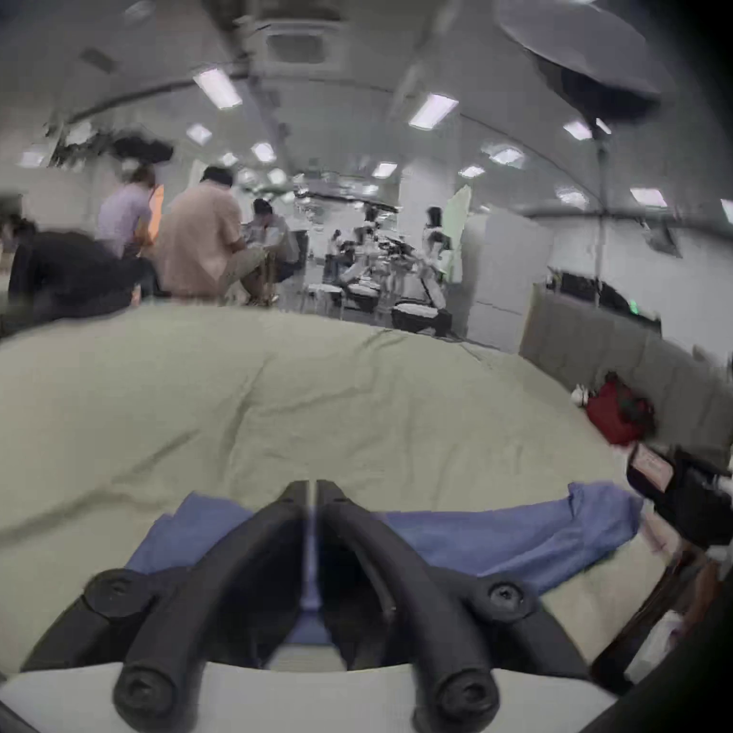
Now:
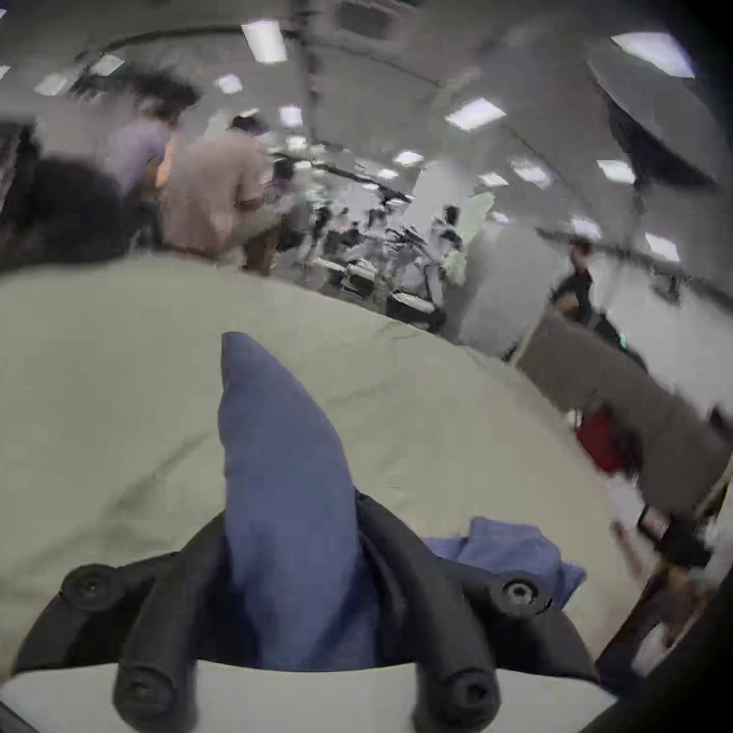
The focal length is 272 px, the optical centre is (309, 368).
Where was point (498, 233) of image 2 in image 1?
[485, 223]
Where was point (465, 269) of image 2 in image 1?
[462, 267]
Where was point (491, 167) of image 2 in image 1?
[466, 160]
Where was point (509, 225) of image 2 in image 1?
[494, 213]
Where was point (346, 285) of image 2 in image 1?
[347, 305]
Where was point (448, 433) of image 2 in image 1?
[430, 421]
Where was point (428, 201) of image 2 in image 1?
[413, 207]
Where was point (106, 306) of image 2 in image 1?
[116, 353]
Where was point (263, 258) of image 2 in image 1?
[262, 292]
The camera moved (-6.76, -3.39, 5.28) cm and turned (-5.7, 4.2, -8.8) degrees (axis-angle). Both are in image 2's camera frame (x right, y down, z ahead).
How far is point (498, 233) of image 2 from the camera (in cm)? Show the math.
Match in image 1: (485, 223)
Lens distortion: too large to triangulate
Estimated depth ≈ 237.3 cm
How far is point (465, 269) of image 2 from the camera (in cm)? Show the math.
Match in image 1: (462, 267)
Lens distortion: too large to triangulate
Estimated depth ≈ 301.5 cm
